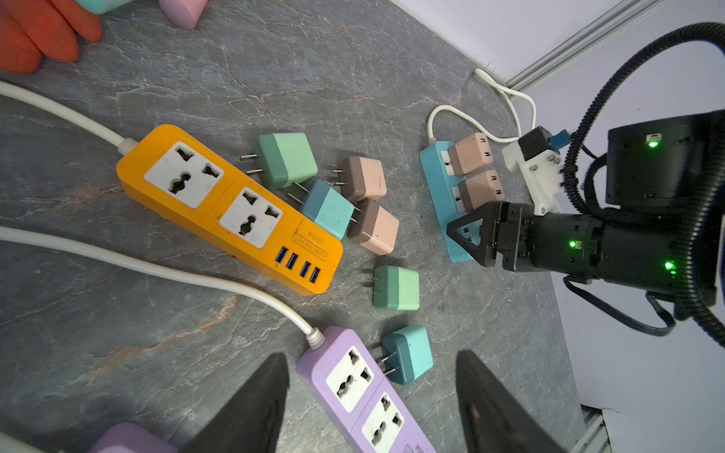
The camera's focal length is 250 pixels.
When packing items in order from the camera's right side to its left side, would the gripper be packed after the orange power strip @ <177, 178>?
=> no
If I drag the plug @ <374, 231> straight away from the orange power strip @ <177, 178>, which way does it move in the image, left or right?
=> right
Sorting by position in the frame with the highest in the image listed first, which of the purple power strip @ <376, 423> or the plug @ <374, 231> comes first?
=> the plug
Rotating the picture 90 degrees counterclockwise, which would sit farther left, the orange power strip @ <177, 178> or the purple power strip @ <376, 423>?
=> the orange power strip
